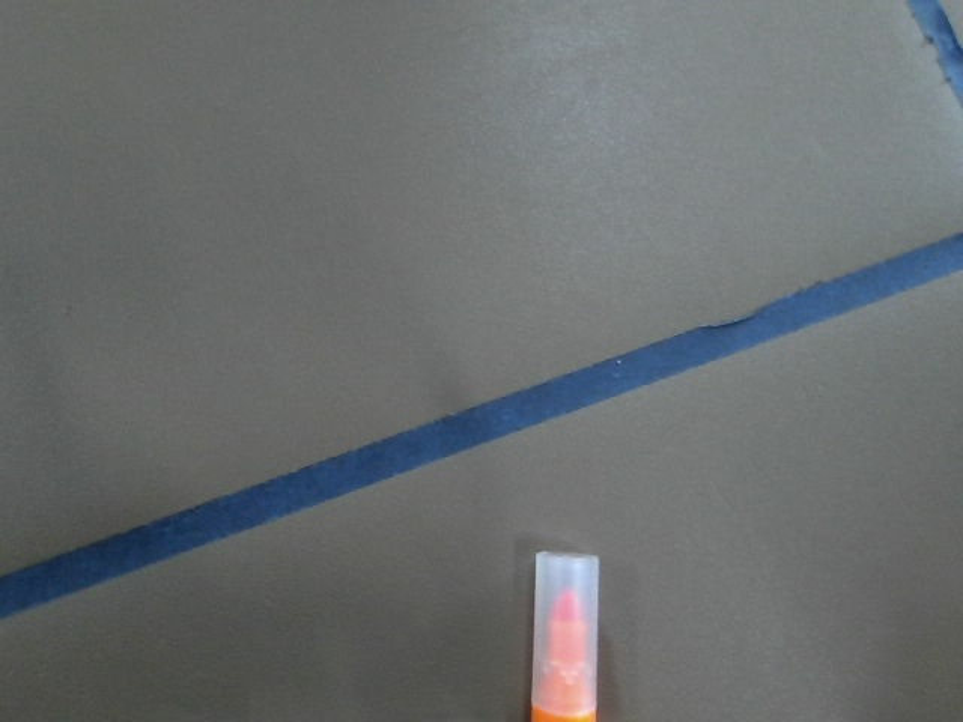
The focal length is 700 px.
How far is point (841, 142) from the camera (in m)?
0.206
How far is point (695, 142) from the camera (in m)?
0.203
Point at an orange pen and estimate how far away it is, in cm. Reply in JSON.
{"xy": [566, 578], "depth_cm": 17.1}
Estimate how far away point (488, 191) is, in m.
0.198
